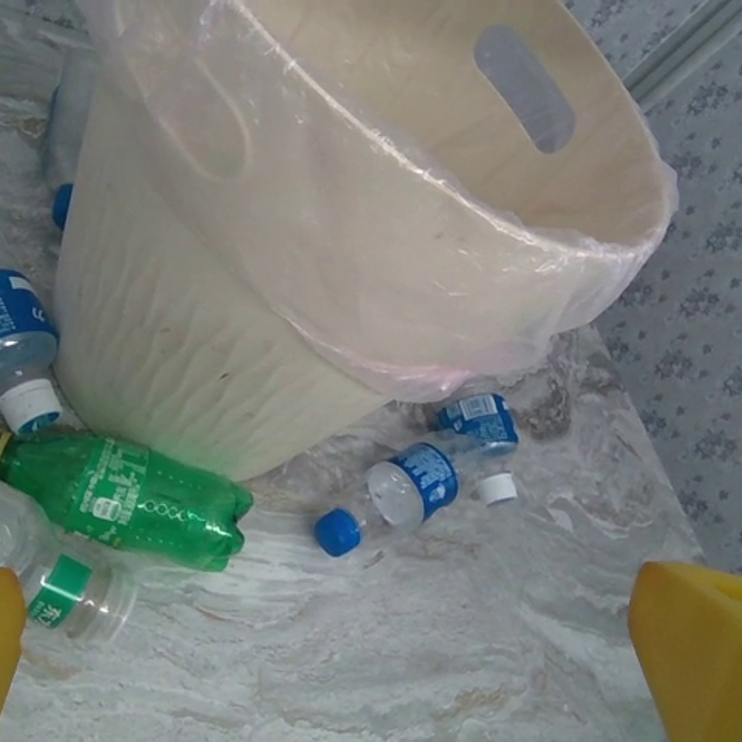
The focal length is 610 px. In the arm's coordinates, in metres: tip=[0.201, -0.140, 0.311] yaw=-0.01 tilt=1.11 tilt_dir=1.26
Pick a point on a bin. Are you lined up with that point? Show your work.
Bin: at (347, 207)
Where the gripper would land, going straight down: (29, 712)
Error right in the picture ≈ 0.022 m
Error up in the picture ≈ 0.121 m
Picture right, in the arm's axes = (cos(yaw), sin(yaw)) = (cos(-0.01), sin(-0.01)) = (1.000, -0.010)
Picture up, in the arm's axes = (-sin(yaw), cos(yaw)) = (0.010, 1.000)
Move = error right * picture right + error up * picture up = 0.022 * (1.000, -0.010) + 0.121 * (0.010, 1.000) = (0.023, 0.121) m
New position = tip + move = (0.201, -0.140) + (0.023, 0.121) = (0.224, -0.019) m
Distance to move = sqrt(0.023^2 + 0.121^2) = 0.123 m
Lined up (within 0.02 m)? 0.123 >= 0.02, so no
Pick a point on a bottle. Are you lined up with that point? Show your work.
Bottle: at (110, 490)
Where the gripper would land, going straight down: (29, 712)
Error right in the picture ≈ 0.008 m
Error up in the picture ≈ 0.103 m
Picture right, in the arm's axes = (cos(yaw), sin(yaw)) = (cos(-0.01), sin(-0.01)) = (1.000, -0.010)
Picture up, in the arm's axes = (-sin(yaw), cos(yaw)) = (0.010, 1.000)
Move = error right * picture right + error up * picture up = 0.008 * (1.000, -0.010) + 0.103 * (0.010, 1.000) = (0.009, 0.103) m
New position = tip + move = (0.201, -0.140) + (0.009, 0.103) = (0.210, -0.037) m
Distance to move = sqrt(0.009^2 + 0.103^2) = 0.103 m
Lined up (within 0.02 m)? 0.103 >= 0.02, so no
